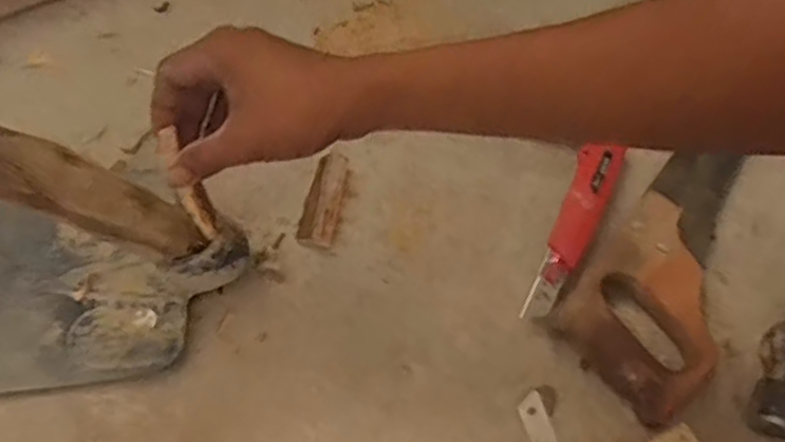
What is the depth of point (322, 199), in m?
0.576
